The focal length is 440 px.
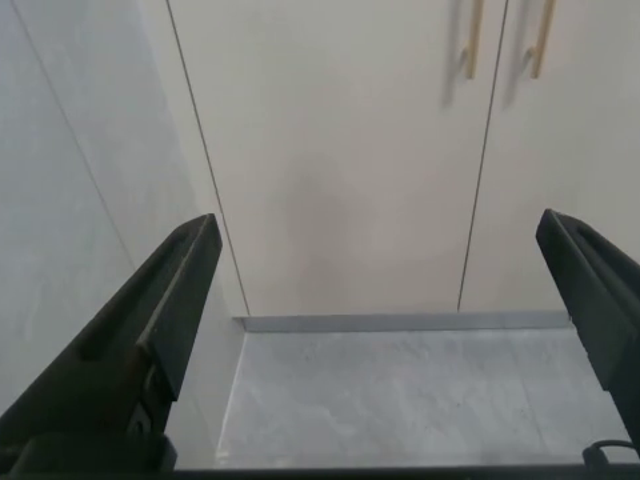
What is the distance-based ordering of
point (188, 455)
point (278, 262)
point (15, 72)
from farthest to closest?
point (278, 262) > point (188, 455) > point (15, 72)

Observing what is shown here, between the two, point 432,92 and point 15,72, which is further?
point 432,92

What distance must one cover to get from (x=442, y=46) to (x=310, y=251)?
377mm

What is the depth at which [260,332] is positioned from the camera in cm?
94.9

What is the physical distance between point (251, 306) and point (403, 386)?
0.329 metres

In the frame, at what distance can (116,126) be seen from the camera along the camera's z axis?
1.651 feet

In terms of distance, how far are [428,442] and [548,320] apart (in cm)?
37.2

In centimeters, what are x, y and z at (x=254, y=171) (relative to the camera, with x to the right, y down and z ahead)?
(-9.7, -10.2, 66.3)

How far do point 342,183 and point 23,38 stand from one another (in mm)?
408

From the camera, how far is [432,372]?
84.0 cm

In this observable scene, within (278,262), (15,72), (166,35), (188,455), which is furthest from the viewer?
(278,262)

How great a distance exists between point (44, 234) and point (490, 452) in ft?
2.348

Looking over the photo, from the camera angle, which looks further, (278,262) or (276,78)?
(278,262)

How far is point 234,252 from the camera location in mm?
760

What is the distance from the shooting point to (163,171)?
601 millimetres

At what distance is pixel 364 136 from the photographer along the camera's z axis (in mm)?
617

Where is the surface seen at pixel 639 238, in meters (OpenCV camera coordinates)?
(0.540, -0.003, 0.695)

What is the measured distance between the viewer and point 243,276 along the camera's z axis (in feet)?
2.591

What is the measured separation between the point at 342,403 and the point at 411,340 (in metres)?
0.200

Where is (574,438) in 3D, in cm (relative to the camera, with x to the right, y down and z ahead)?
(43.9, 34.3, 71.4)

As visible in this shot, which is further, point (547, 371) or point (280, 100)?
point (547, 371)

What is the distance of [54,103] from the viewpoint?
0.416 m

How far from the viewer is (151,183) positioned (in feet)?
1.875
